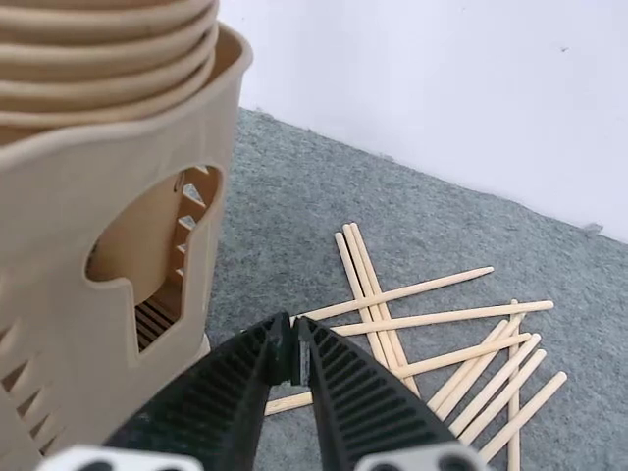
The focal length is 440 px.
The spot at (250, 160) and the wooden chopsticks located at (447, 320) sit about 7.9 inches from each other.
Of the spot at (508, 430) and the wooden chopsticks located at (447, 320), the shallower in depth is the spot at (508, 430).
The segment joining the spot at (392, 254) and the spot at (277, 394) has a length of 5.6 inches.
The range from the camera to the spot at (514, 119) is 14.7 inches.
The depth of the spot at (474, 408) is 9.8 inches.
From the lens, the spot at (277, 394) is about 9.3 inches away.
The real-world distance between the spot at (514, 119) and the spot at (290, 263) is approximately 9.0 inches.
